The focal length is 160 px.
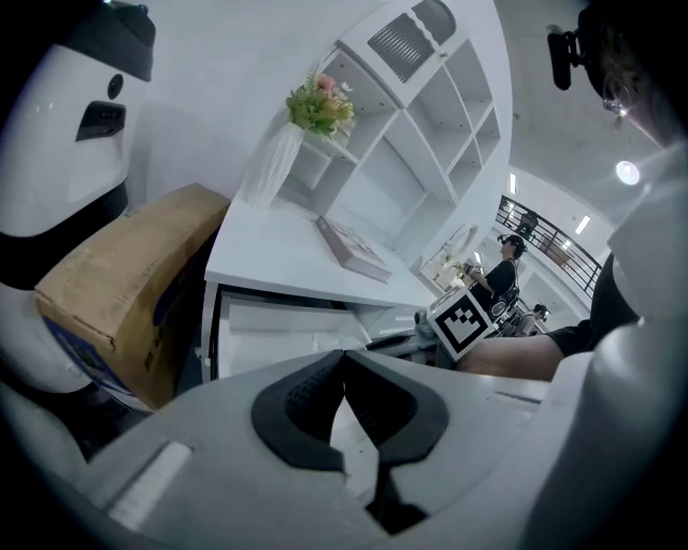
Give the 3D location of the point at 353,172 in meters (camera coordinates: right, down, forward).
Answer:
(0.029, -0.342, 0.497)

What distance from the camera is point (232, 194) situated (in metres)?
0.55

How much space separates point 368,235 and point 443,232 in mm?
939

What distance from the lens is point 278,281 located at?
200 mm

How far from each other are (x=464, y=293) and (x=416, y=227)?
102.8 cm

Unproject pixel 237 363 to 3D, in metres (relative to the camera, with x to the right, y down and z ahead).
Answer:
(-0.202, 0.171, 0.248)

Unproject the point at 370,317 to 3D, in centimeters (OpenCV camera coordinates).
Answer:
(7.5, 13.0, 45.9)

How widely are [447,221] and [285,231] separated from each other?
102.9cm

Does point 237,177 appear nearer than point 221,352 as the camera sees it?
No

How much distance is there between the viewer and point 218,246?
178mm

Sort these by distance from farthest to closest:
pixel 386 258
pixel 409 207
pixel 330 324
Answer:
pixel 409 207, pixel 386 258, pixel 330 324

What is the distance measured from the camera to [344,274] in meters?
0.34

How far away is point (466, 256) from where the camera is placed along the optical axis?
2.01 m

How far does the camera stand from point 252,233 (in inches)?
9.96

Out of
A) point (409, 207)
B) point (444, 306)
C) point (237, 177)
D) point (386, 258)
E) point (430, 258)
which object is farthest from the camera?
point (430, 258)

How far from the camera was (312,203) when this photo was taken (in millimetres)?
663

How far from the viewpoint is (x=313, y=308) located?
383mm

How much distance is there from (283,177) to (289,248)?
0.20 metres

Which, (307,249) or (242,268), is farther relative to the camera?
(307,249)

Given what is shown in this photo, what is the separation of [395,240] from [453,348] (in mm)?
1098

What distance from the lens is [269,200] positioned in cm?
36.4

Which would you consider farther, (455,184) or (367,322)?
(455,184)

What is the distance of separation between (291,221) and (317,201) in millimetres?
270
